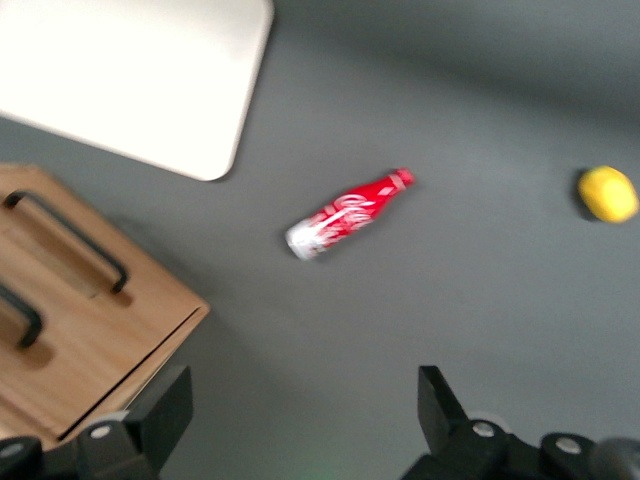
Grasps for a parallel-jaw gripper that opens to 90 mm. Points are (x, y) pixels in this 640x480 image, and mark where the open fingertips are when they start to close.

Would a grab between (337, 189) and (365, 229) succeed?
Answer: Yes

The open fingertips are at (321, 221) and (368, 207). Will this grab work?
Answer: No

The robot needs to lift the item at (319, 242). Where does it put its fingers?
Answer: [[337, 189], [363, 231]]

